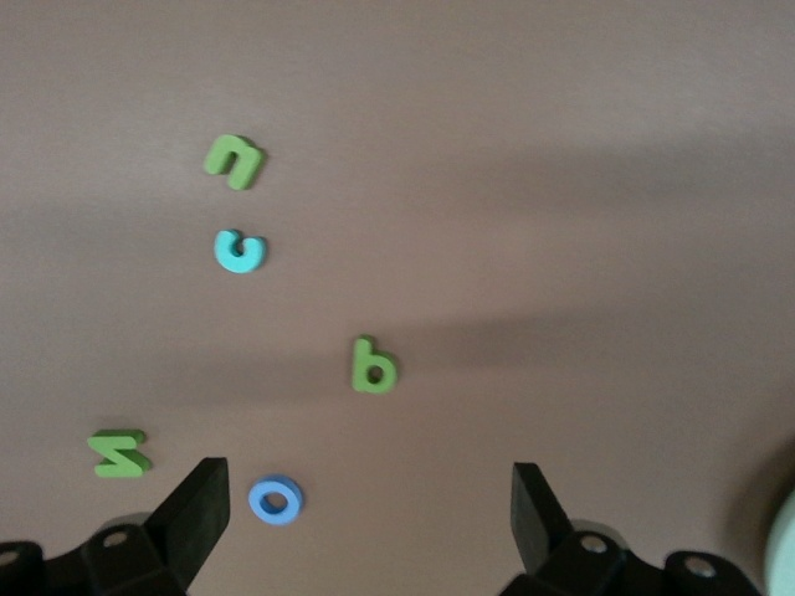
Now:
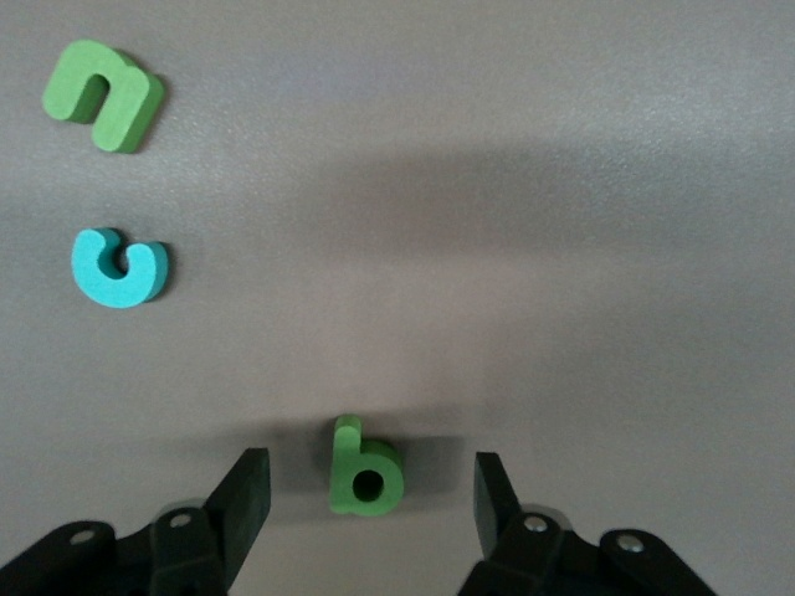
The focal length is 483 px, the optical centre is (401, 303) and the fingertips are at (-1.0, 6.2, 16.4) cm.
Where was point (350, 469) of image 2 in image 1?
[365, 364]
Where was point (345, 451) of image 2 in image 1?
[362, 354]
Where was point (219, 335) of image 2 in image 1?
[292, 288]
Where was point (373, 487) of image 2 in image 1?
[379, 377]
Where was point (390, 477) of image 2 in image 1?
[388, 369]
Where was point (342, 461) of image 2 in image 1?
[360, 359]
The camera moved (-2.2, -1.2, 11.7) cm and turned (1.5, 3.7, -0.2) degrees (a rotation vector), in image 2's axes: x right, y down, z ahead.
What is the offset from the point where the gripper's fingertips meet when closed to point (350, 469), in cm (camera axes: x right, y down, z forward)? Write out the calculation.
In image 1: (365, 364)
Lens distortion: small
Corrected for the turn = (365, 364) rotated by (-1.5, -3.7, 0.2) degrees = (333, 377)
Shift in y = 377 − 469 = -92 px
Pixels from centre = 377 − 303 = 74 px
Depth = (focal length × move down − pixels from centre × move ahead) ÷ shift = (483 × (-1.2) − 74 × 11.7) ÷ (-92) = (-579.6 − 865.8) ÷ (-92) = -1445.4 ÷ (-92) = 15.7 cm
Right of the camera = (x − centre x) × depth ÷ focal length = (350 − 401) × 15.7 ÷ 483 = -1.7 cm
Down from the camera = (y − centre y) × depth ÷ focal length = (469 − 303) × 15.7 ÷ 483 = 5.4 cm
Offset = (right, down, depth) − fingertips = (-1.7, 5.4, 15.7) − (-1.0, 6.2, 16.4) = (-0.7, -0.8, -0.7) cm
Would the fingertips close on that exact spot? yes
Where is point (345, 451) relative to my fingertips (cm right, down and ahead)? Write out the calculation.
In image 1: (362, 354)
Lens distortion: small
Corrected for the turn = (362, 354) rotated by (-1.5, -3.7, 0.2) degrees = (330, 367)
Shift in y = 367 − 451 = -84 px
Pixels from centre = 367 − 303 = 64 px
Depth = (focal length × move down − pixels from centre × move ahead) ÷ shift = (483 × (-1.2) − 64 × 11.7) ÷ (-84) = (-579.6 − 748.8) ÷ (-84) = -1328.4 ÷ (-84) = 15.8 cm
Right of the camera = (x − centre x) × depth ÷ focal length = (345 − 401) × 15.8 ÷ 483 = -1.8 cm
Down from the camera = (y − centre y) × depth ÷ focal length = (451 − 303) × 15.8 ÷ 483 = 4.8 cm
Offset = (right, down, depth) − fingertips = (-1.8, 4.8, 15.8) − (-1.0, 6.2, 16.4) = (-0.8, -1.4, -0.6) cm
Would the fingertips close on that exact spot? maybe
